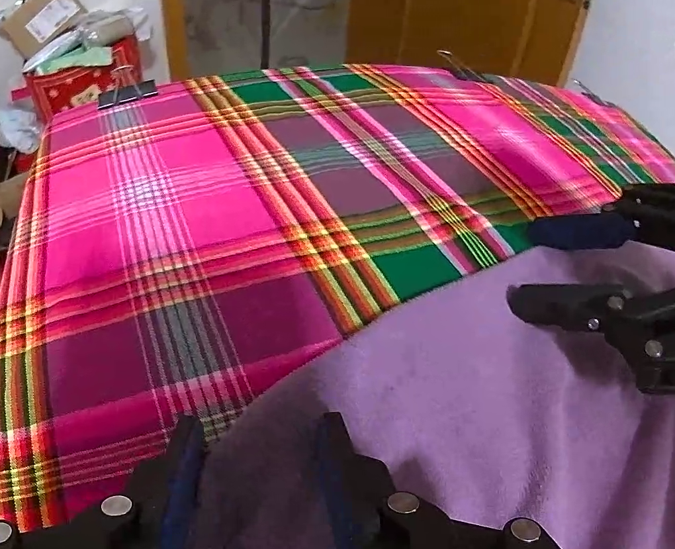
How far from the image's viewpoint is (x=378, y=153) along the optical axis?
24.7 centimetres

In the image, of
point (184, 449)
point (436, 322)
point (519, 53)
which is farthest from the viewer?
point (519, 53)

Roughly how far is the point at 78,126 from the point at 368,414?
0.28 meters

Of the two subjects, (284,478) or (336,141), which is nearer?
(284,478)

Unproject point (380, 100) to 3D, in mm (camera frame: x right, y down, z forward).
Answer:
(37, -136, 300)

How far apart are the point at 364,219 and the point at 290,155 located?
66mm

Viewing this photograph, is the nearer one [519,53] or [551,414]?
[551,414]

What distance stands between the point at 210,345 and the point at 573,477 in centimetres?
14.9

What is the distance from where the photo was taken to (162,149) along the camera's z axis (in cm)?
22.8

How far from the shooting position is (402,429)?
128 mm

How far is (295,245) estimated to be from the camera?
183mm

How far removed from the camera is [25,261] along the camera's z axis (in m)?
0.16

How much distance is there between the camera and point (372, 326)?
15.2 centimetres

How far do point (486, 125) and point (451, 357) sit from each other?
23.3cm

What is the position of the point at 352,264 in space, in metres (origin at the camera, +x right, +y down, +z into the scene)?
(0.007, -0.004, 0.180)

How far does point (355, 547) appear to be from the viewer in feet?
0.21

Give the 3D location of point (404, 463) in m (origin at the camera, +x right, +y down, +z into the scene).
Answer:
(0.023, 0.060, 0.121)

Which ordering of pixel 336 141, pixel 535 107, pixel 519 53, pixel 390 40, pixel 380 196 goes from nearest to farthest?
pixel 380 196, pixel 336 141, pixel 535 107, pixel 519 53, pixel 390 40

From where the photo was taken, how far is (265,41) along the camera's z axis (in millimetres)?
1489

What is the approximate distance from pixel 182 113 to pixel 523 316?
0.25 m

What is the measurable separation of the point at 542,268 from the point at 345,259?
0.10m

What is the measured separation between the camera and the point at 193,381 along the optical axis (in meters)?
0.13

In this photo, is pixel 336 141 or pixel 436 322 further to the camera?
pixel 336 141
